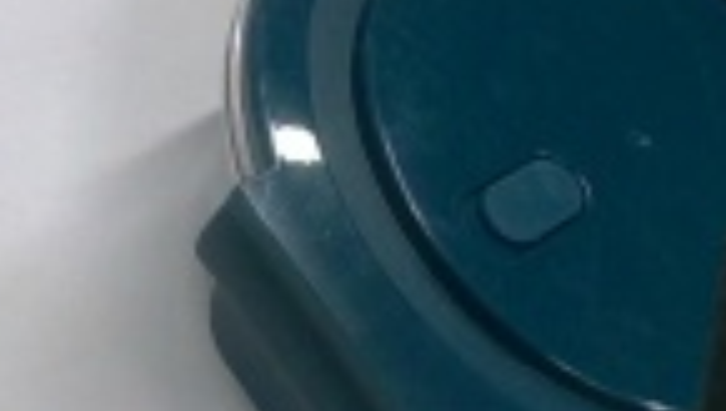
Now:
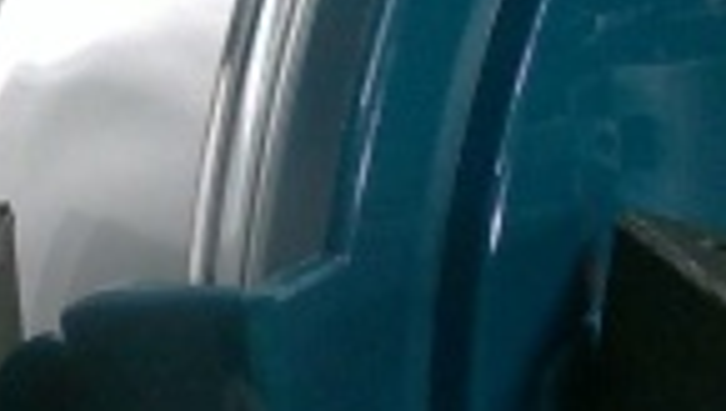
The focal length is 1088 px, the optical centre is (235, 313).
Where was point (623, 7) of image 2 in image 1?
moved
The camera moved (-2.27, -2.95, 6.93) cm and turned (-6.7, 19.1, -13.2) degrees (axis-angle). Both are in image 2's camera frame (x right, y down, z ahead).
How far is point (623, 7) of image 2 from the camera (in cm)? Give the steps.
In image 1: it moved, so can't triangulate
Depth by eye ≈ 10.6 cm
